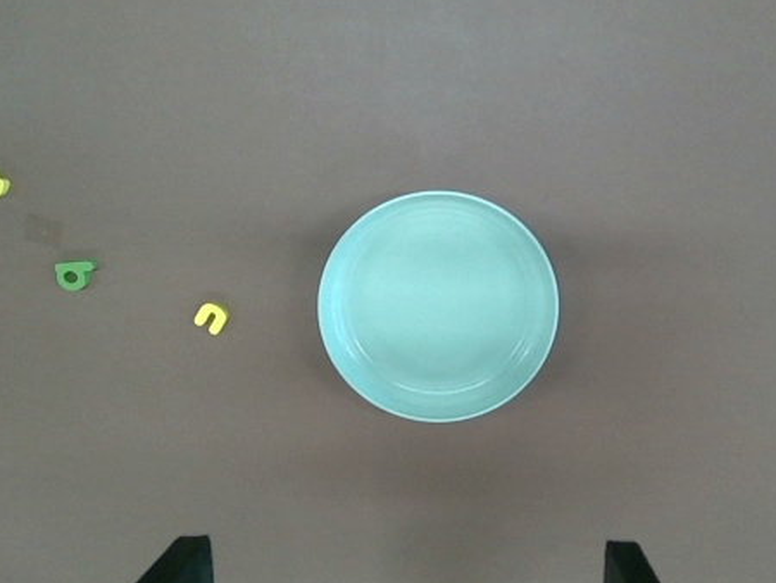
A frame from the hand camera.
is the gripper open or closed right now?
Open, fingers spread wide apart.

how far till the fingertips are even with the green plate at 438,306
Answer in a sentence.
In the gripper's forward direction, the gap from the tips to the green plate at 438,306 measures 41.3 cm.

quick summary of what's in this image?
A round light turquoise plate sits on a plain gray-brown surface with a few small yellow and green letter-shaped pieces to its left and two dark gripper fingers at the bottom edge.

